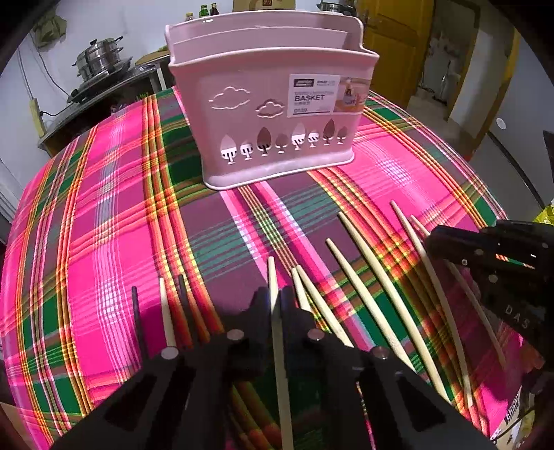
(1) which of the spot at pixel 341,189 and the spot at pixel 128,269 does the camera see from farther away
Tell me briefly.
Solution: The farther one is the spot at pixel 341,189.
(2) which of the spot at pixel 347,328 and the spot at pixel 181,155 does the camera see from farther away
Tell me briefly.
Solution: The farther one is the spot at pixel 181,155.
(3) which of the spot at pixel 359,363 and the spot at pixel 155,347 does the camera see from farther away
Tell me briefly.
Solution: The farther one is the spot at pixel 155,347.
(4) Let me know the depth of the spot at pixel 445,293. [centimetres] Tell me briefly.
Solution: About 12.1 cm from the camera.
